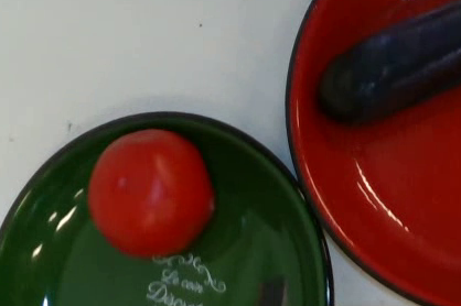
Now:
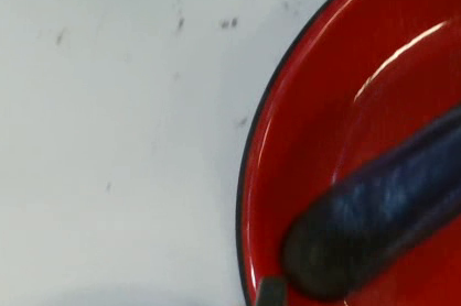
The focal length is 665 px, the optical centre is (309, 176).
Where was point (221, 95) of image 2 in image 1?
out of view
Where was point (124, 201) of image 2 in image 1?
[209, 40]
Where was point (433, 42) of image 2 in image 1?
out of view
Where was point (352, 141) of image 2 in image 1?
[390, 23]
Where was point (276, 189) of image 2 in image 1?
[326, 40]
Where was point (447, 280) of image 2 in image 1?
[434, 134]
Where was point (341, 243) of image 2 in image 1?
[365, 74]
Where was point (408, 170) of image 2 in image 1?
[425, 30]
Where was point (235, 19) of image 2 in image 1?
out of view
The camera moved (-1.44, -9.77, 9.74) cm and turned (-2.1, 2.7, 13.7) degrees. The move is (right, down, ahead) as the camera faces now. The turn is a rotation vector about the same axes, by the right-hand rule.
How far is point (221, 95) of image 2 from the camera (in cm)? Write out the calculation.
Match in image 1: out of view, so can't triangulate
Estimated depth ≈ 32.4 cm
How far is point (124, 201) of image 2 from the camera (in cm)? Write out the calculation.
Match in image 1: (209, 40)
Lens distortion: small
With the camera's turn undone = (209, 40) rotated by (2.1, -2.7, -13.7) degrees = (143, 45)
Parallax in y = 45 − 201 = -156 px
Pixels from centre = 45 − 176 = -131 px
Depth = (focal length × move down − pixels from centre × move ahead) / parallax = (665 × (-9.77) − (-131) × 9.74) / (-156) = (-6497.05 − (-1275.94)) / (-156) = -5221.11 / (-156) = 33.5 cm
